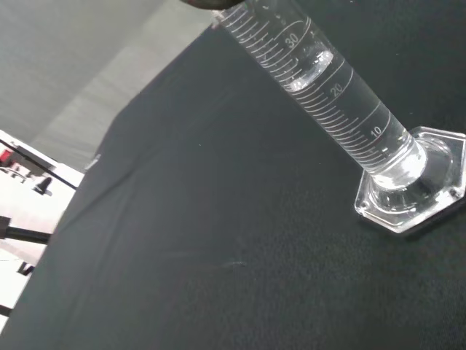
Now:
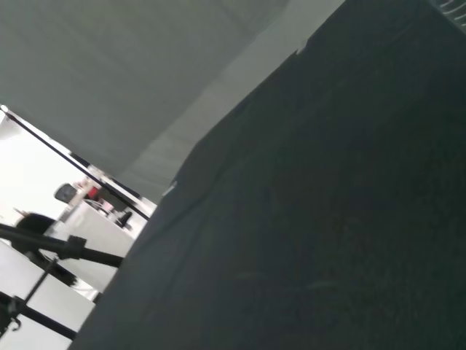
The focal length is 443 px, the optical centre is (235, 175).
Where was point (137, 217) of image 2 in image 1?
[57, 183]
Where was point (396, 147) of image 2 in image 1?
[292, 141]
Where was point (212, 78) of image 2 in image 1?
[130, 38]
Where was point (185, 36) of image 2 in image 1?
out of view
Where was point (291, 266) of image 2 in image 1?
[209, 245]
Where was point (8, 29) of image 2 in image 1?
out of view
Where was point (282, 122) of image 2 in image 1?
[200, 102]
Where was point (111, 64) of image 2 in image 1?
[17, 24]
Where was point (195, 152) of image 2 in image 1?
[117, 124]
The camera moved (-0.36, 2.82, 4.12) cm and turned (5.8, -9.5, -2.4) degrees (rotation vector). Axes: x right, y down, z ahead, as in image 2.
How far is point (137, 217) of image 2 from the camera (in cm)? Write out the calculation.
In image 1: (57, 183)
Lens distortion: small
With the camera's turn undone = (57, 183) rotated by (-5.8, 9.5, 2.4) degrees = (136, 221)
Disparity in y = 221 - 217 = 4 px, too small to triangulate
Depth by eye ≈ 349.0 cm
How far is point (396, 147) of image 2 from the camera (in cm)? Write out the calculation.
In image 1: (292, 141)
Lens distortion: small
With the camera's turn undone = (292, 141) rotated by (-5.8, 9.5, 2.4) degrees = (369, 190)
Disparity in y = 190 - 147 = 43 px
Pixels from centre = 190 - 175 = 15 px
Depth = (focal length · move down - pixels from centre · move ahead) / disparity = (443 · 2.82 - 15 · 4.12) / 43 = (1249.26 - 61.8) / 43 = 1187.46 / 43 = 27.6 cm
